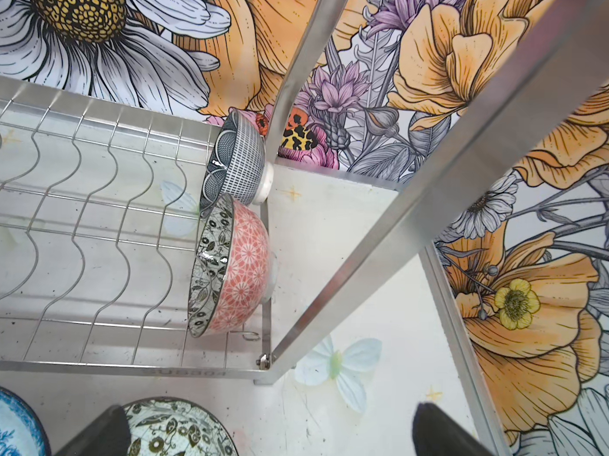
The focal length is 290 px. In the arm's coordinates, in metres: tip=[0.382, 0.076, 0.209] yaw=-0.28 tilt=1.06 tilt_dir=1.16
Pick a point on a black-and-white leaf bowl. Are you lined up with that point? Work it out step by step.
Black-and-white leaf bowl: at (179, 452)
Going straight down, the gripper lands at: (223, 441)
Error right in the image: about -0.028 m
Error up in the image: about -0.005 m
Image right, in the arm's axes = (cos(yaw), sin(yaw)) = (cos(-0.28), sin(-0.28)) = (0.961, -0.276)
Image up, in the arm's axes = (-sin(yaw), cos(yaw)) = (0.276, 0.961)
Move = error right * image right + error up * image up = -0.028 * (0.961, -0.276) + (-0.005) * (0.276, 0.961) = (-0.028, 0.003) m
Goal = tip + move = (0.382, 0.076) + (-0.028, 0.003) = (0.354, 0.079) m
Length of the move = sqrt((-0.028)^2 + 0.003^2) = 0.028 m
Lined up (within 0.02 m)? 0.028 >= 0.02, so no
